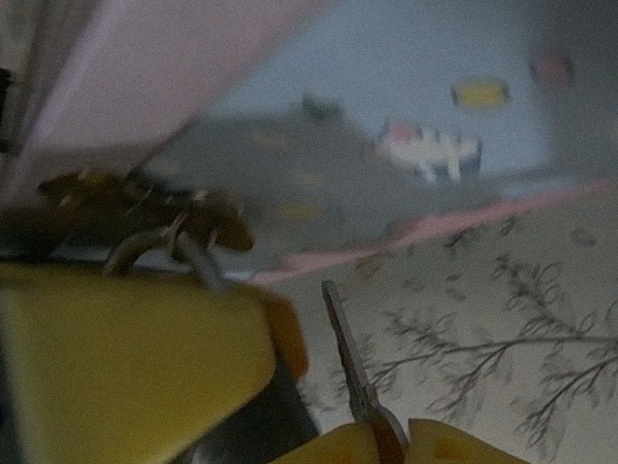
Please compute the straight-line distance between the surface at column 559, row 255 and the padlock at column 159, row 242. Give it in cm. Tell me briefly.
Somewhere around 8.7 cm.

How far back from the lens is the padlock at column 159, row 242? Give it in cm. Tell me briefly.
About 10.8 cm.

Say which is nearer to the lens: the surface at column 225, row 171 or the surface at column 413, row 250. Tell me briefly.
That would be the surface at column 225, row 171.

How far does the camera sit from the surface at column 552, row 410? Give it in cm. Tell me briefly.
Around 13.1 cm.

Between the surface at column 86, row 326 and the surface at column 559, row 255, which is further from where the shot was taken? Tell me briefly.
The surface at column 559, row 255, it's more distant.

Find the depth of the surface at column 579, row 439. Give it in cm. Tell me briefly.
It's roughly 12.6 cm from the lens.

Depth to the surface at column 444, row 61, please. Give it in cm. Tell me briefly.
Depth: 6.0 cm.

